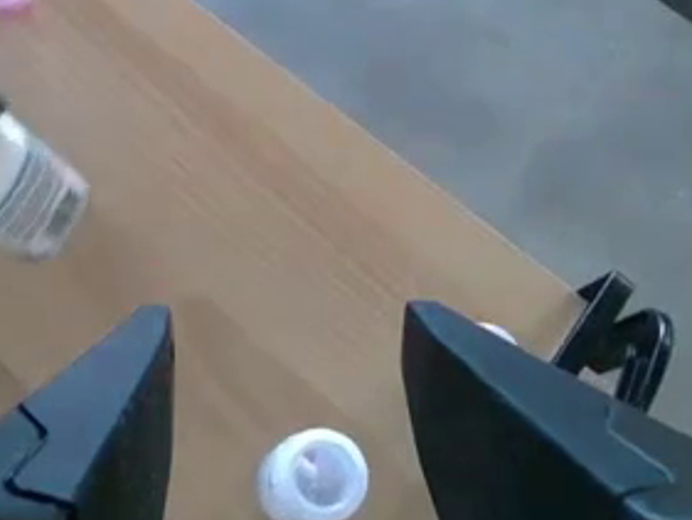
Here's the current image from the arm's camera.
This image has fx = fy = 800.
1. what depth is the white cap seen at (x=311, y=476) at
~26.9 cm
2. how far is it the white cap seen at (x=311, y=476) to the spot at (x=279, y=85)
~20.4 cm
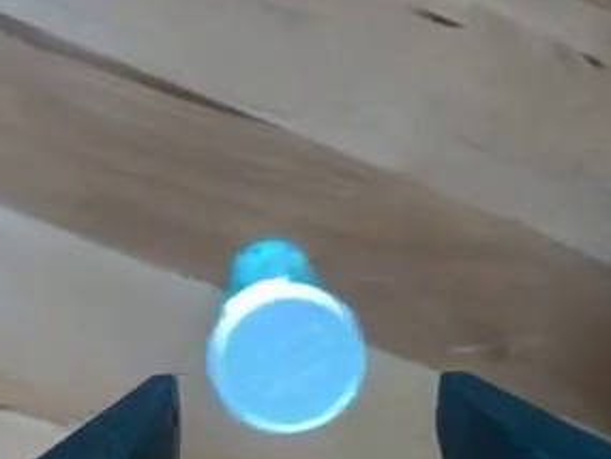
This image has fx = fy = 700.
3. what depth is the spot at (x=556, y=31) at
~18.0 cm
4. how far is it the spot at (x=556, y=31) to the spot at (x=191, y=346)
~12.2 cm
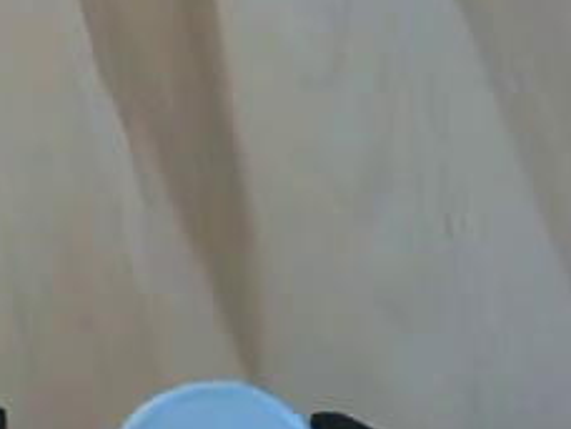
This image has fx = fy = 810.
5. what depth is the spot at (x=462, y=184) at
~19.0 cm
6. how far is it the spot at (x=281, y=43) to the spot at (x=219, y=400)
~10.5 cm
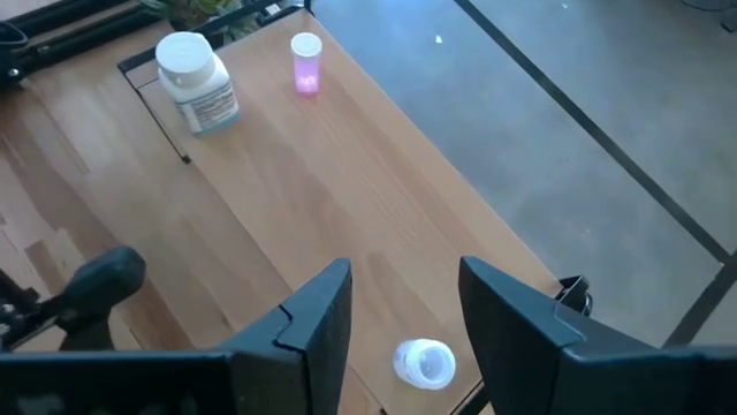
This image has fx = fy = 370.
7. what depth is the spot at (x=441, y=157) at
~38.0 cm
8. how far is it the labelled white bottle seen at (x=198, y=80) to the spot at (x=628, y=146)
~196.5 cm
